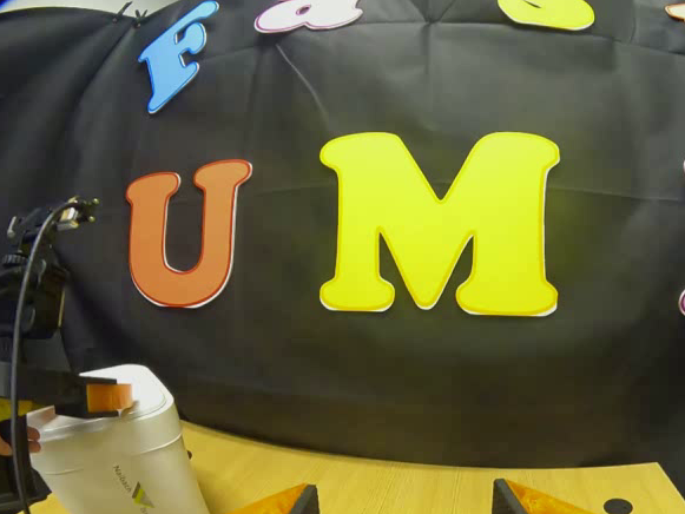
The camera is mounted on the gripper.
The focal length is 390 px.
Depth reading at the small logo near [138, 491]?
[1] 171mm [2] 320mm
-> [2] 320mm
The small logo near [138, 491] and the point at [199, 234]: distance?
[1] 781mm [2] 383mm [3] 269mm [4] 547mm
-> [4] 547mm
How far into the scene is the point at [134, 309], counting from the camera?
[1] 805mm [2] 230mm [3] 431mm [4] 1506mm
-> [1] 805mm
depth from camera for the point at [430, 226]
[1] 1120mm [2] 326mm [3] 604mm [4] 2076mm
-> [3] 604mm
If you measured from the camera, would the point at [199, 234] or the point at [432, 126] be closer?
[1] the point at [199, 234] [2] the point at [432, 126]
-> [2] the point at [432, 126]
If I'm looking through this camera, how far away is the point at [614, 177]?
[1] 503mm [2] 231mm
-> [1] 503mm
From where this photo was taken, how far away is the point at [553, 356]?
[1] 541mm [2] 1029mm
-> [1] 541mm
